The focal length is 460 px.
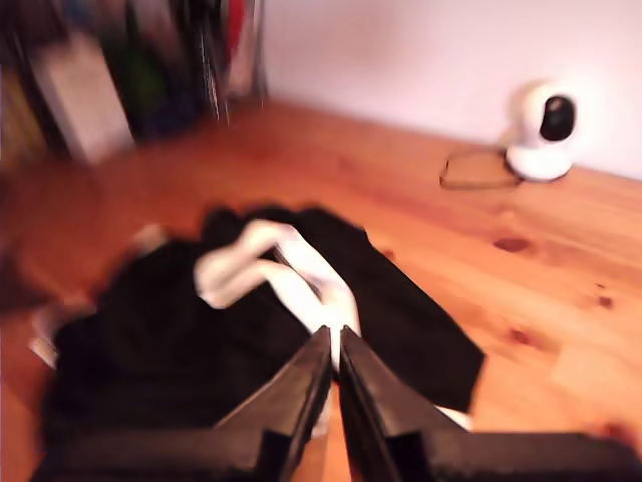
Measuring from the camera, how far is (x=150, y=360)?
42.0 centimetres

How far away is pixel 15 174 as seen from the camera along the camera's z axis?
791mm

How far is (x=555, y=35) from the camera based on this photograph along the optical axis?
1.953ft

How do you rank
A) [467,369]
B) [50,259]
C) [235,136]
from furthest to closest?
[235,136]
[50,259]
[467,369]

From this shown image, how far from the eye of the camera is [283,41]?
89.4cm

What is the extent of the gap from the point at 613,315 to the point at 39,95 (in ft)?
2.905

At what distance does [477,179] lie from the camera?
646 mm

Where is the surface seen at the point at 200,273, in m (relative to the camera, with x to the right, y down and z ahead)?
(-0.116, 0.030, 0.418)

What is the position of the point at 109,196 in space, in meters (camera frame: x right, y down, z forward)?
(-0.330, -0.068, 0.697)

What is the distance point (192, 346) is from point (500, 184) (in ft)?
1.484

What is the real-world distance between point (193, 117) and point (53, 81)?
24.4 centimetres

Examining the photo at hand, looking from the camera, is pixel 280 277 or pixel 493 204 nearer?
pixel 280 277

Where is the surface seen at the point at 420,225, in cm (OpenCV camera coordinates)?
(11.7, -1.9, 56.9)

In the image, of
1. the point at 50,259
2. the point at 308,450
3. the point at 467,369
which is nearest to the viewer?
the point at 308,450

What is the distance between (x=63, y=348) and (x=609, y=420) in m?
0.474

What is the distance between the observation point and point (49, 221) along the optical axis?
0.652 metres

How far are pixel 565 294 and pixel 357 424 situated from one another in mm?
428

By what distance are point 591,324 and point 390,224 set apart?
0.244 metres

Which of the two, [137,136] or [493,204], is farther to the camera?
[137,136]

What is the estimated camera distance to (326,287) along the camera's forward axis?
400mm

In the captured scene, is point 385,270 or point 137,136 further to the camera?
point 137,136

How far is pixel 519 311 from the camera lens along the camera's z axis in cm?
44.3

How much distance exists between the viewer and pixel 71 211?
67.0cm
